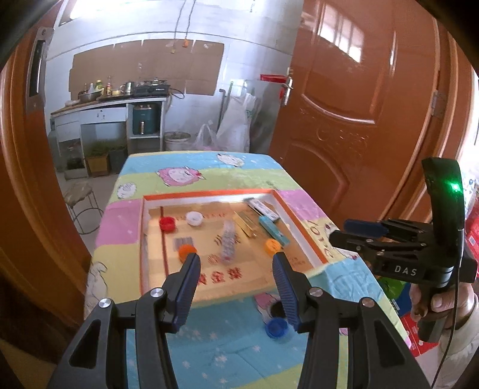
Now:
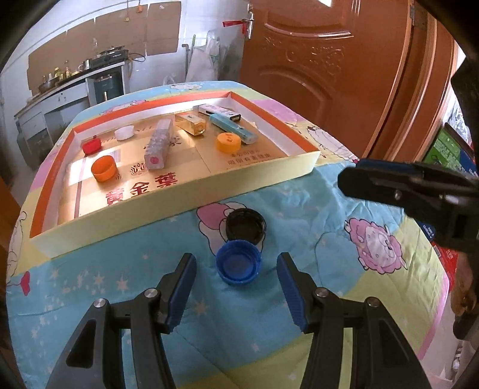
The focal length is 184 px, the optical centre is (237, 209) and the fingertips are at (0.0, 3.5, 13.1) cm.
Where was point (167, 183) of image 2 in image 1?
[235, 276]
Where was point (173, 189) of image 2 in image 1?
[244, 287]
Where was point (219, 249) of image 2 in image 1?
[269, 321]
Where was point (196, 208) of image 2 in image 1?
[254, 296]
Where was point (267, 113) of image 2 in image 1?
[298, 219]
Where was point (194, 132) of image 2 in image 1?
[249, 234]
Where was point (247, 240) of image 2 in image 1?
[281, 317]
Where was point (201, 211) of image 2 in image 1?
[257, 298]
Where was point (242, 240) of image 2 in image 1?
[279, 317]
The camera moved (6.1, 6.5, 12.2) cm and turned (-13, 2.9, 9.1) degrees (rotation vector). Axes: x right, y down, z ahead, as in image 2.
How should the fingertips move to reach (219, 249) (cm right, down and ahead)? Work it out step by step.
In image 1: (269, 321)
Lens distortion: too large to triangulate
Estimated depth ≈ 11.8 cm
Right of the camera = (x − centre x) × depth / focal length = (219 − 237) × 11.8 / 184 = -1.2 cm
Down from the camera = (y − centre y) × depth / focal length = (249 − 209) × 11.8 / 184 = 2.6 cm
Offset = (right, down, depth) − fingertips = (-1.2, 2.6, 11.8) − (0.0, 3.5, 13.1) = (-1.2, -0.9, -1.3) cm
Between the fingers? maybe
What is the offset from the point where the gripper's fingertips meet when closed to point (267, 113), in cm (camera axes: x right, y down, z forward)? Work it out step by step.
In image 1: (298, 219)
Lens distortion: too large to triangulate
Estimated depth ≈ 23.5 cm
Right of the camera ≈ 4.2 cm
Down from the camera ≈ -13.7 cm
Offset = (right, down, depth) − fingertips = (4.2, -13.7, 23.5) − (0.0, 3.5, 13.1) = (4.2, -17.2, 10.4) cm
Between the fingers? no
